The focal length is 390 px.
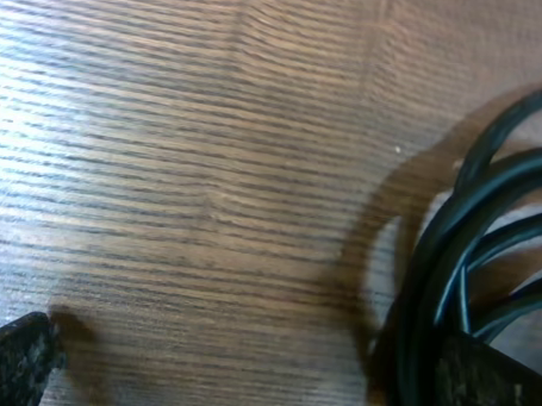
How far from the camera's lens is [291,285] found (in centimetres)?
10.6

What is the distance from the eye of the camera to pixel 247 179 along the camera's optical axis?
10.2cm

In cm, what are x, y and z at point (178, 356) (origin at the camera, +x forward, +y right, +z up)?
(10.1, -2.5, -4.1)

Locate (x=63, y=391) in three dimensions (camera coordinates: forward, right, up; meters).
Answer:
(0.096, -0.054, -0.049)

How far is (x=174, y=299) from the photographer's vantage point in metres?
0.10

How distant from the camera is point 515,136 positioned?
4.54 inches

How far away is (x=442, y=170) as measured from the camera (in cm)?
11.2

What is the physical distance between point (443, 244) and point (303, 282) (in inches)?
1.49

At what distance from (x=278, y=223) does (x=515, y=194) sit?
0.07 meters

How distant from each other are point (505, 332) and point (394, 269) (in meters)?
0.04

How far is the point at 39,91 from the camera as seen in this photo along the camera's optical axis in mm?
91

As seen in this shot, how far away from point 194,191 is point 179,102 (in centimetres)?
2.3

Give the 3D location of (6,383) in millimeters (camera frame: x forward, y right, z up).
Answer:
(74, -54, -37)

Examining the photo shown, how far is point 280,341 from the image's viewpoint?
106 mm

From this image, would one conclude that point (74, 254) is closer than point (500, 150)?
Yes

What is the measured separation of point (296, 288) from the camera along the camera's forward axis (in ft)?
0.35

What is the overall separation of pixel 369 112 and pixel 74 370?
0.341 feet

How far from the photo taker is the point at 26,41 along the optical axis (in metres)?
0.09

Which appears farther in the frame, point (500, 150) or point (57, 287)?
point (500, 150)

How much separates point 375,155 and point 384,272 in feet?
0.11
